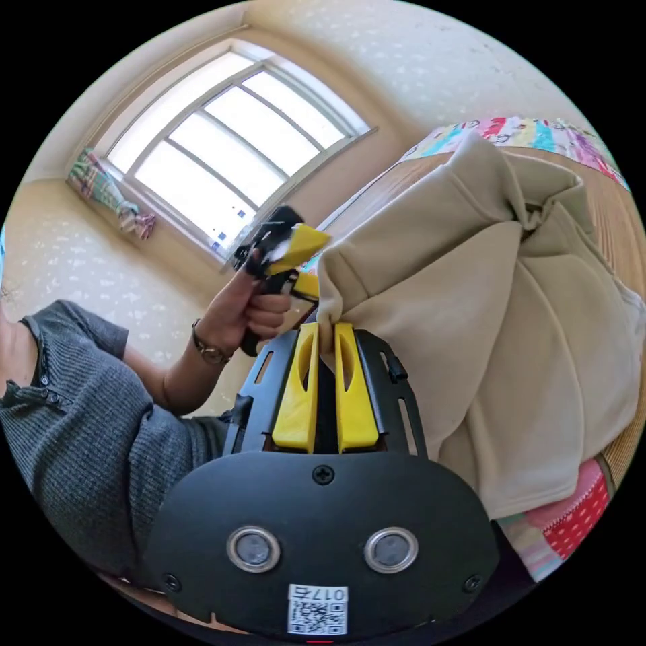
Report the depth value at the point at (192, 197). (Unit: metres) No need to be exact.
1.22
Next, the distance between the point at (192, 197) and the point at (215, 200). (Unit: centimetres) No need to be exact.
24
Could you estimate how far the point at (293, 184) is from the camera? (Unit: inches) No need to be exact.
52
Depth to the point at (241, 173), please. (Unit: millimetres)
1270
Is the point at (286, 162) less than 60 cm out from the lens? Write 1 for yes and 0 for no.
0
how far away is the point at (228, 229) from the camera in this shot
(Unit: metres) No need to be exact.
1.45
